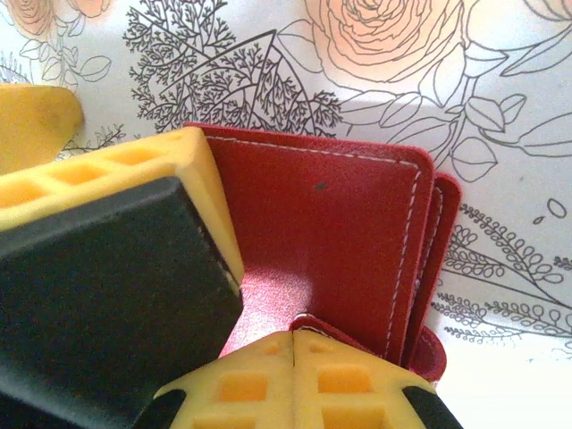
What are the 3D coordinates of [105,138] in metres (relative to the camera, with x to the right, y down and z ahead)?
(-0.076, -0.031, 0.143)

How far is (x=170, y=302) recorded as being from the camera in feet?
0.198

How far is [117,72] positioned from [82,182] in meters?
0.085

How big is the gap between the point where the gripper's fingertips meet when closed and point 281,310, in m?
0.014

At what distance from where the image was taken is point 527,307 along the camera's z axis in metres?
0.080

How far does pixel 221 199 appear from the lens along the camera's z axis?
81mm

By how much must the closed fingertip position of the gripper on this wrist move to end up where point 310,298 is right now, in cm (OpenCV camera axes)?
(0.5, -1.2, 0.4)

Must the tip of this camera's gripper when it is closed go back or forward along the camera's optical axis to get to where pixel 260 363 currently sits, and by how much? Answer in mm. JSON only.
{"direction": "back", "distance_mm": 21}

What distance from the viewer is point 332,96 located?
89 mm

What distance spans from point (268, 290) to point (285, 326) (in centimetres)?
1.3

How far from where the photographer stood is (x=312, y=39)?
0.285 ft

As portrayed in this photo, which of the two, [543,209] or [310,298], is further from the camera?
[310,298]

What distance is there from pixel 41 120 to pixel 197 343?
0.398 ft

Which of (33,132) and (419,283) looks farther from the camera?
(33,132)

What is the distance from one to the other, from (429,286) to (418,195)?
0.081 feet

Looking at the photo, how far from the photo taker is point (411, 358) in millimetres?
93

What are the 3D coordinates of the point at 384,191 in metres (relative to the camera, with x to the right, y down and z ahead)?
(0.022, -0.005, 0.078)

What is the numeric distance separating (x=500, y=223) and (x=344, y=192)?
0.116ft

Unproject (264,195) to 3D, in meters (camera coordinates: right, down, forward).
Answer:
(-0.006, -0.005, 0.092)

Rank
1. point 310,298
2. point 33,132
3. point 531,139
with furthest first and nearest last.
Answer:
point 33,132, point 310,298, point 531,139

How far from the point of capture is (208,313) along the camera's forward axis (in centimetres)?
6.9

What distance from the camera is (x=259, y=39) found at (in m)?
0.094

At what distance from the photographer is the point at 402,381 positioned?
65 mm

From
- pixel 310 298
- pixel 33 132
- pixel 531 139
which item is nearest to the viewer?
pixel 531 139

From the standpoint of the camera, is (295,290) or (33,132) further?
(33,132)

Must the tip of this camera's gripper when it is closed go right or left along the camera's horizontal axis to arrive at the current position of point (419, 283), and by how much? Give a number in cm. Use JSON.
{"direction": "right", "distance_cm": 3.1}
